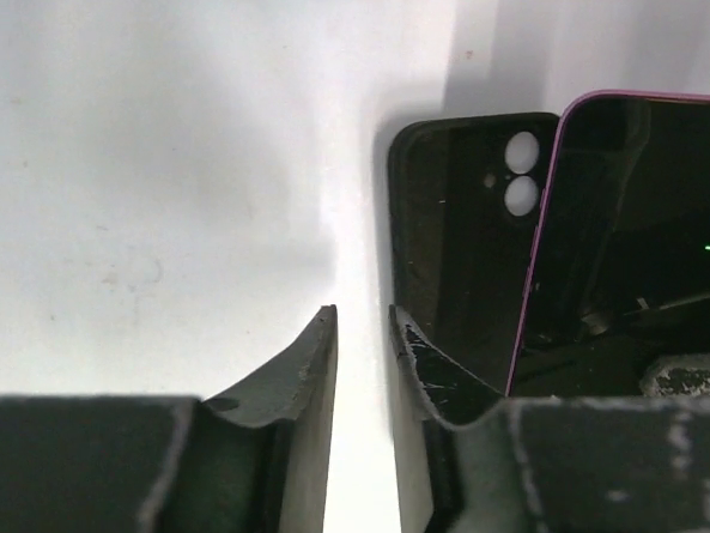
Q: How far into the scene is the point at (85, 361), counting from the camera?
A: Depth: 15.7 centimeters.
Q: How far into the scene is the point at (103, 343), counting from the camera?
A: Depth: 15.7 centimeters.
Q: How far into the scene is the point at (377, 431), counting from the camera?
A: Depth: 20.4 centimeters.
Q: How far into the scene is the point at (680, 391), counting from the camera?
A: Depth: 14.4 centimeters.
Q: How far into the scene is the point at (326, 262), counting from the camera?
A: Depth: 17.3 centimeters.
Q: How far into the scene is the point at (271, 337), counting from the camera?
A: Depth: 17.5 centimeters.
